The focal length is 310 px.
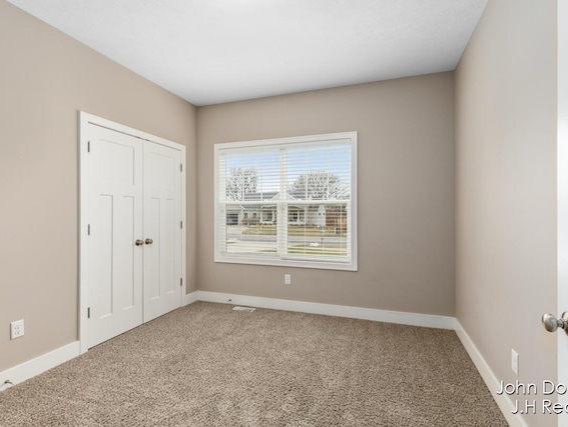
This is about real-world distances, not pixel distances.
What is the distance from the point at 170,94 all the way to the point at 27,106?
67.4 inches

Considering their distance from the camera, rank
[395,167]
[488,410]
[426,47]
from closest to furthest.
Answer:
[488,410], [426,47], [395,167]

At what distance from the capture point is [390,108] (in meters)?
3.46

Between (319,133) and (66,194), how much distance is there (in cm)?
265

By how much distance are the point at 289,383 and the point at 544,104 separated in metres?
2.22

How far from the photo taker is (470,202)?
2.63 meters

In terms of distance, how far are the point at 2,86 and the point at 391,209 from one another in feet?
11.6

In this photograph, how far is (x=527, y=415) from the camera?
62.1 inches

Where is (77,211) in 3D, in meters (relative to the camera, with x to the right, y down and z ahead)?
(-1.81, -0.02, 2.75)

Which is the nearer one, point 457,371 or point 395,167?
point 457,371

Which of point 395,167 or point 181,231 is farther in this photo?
point 181,231

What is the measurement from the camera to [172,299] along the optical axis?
3.91 metres

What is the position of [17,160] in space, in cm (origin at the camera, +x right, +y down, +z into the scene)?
(-195, -39, 231)

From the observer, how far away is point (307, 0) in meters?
2.22

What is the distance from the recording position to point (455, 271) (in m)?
3.23

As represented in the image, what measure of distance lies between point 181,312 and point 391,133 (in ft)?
10.7

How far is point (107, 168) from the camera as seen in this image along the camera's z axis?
303 cm

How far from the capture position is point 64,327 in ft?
8.65

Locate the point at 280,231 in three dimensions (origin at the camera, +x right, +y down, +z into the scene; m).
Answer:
(-0.05, 0.23, 4.02)

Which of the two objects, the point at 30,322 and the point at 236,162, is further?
the point at 236,162

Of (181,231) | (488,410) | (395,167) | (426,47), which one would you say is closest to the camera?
(488,410)

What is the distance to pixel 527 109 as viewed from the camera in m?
1.56

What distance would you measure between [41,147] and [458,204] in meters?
3.72
